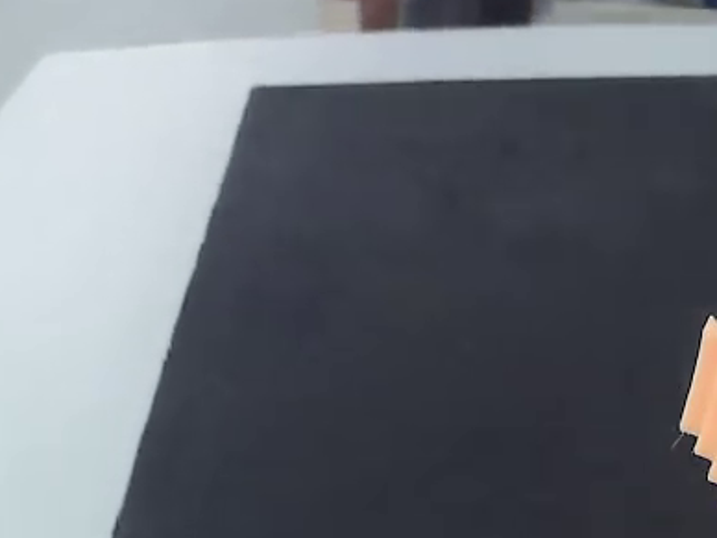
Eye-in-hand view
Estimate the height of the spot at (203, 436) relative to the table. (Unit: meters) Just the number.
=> 0.000
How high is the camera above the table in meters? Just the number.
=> 0.387
